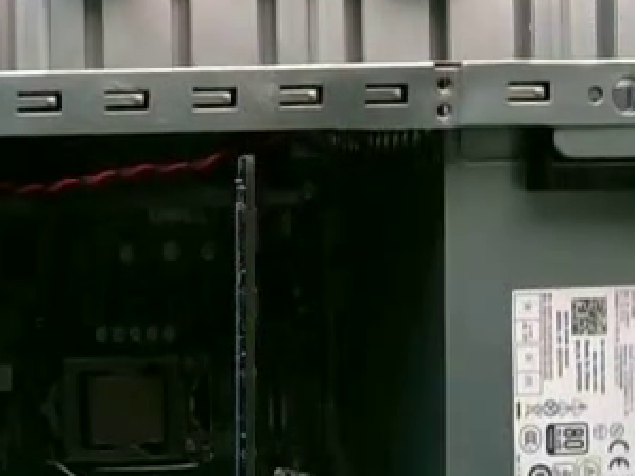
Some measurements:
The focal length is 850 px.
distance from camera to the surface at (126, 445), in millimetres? 364
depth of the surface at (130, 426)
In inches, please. 14.3
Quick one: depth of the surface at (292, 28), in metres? 0.382
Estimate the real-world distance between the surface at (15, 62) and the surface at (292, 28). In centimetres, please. 12.6
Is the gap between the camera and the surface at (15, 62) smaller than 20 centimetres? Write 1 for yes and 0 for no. 0
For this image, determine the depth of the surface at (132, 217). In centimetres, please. 36.2
